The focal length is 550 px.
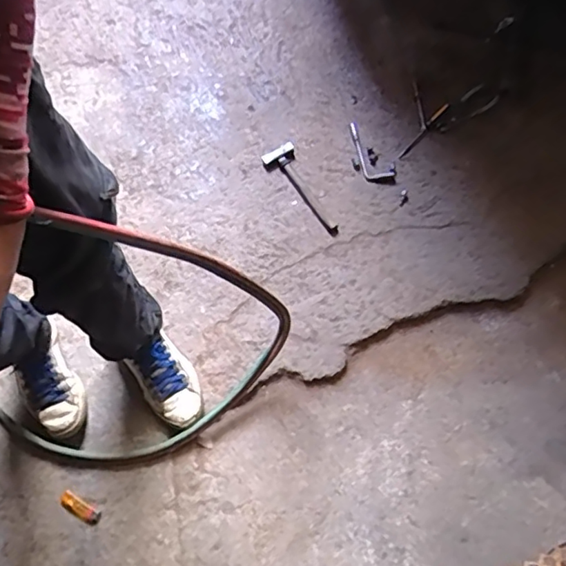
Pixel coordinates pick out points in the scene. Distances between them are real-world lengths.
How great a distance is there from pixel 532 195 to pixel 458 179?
0.175m

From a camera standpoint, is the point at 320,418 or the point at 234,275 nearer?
the point at 234,275

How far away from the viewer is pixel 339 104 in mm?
1493

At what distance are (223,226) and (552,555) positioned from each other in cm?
94.3

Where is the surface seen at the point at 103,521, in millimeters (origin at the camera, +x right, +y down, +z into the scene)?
(-338, 450, 1041)

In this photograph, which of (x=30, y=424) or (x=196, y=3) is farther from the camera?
(x=196, y=3)

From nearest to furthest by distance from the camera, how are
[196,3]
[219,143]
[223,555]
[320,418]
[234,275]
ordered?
[234,275]
[223,555]
[320,418]
[219,143]
[196,3]

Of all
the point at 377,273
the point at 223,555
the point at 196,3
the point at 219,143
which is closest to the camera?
the point at 223,555

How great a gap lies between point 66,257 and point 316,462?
2.201ft

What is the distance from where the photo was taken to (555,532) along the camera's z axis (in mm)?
1042

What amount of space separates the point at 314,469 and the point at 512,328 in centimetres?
54.6

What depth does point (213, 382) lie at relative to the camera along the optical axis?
3.800ft

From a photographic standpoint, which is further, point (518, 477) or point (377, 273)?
point (377, 273)

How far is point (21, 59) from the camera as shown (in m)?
0.356

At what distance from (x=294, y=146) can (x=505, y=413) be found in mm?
804

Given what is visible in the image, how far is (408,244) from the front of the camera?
1.287m

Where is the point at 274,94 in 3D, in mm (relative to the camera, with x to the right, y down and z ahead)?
(-24, -517, 1513)

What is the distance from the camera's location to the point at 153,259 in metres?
1.263

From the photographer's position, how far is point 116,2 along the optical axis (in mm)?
1673

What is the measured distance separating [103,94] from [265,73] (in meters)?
0.448

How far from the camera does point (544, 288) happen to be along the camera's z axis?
1247 millimetres

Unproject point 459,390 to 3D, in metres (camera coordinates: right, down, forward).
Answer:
(0.373, 0.227, 1.167)

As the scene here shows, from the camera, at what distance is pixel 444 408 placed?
1.148 meters
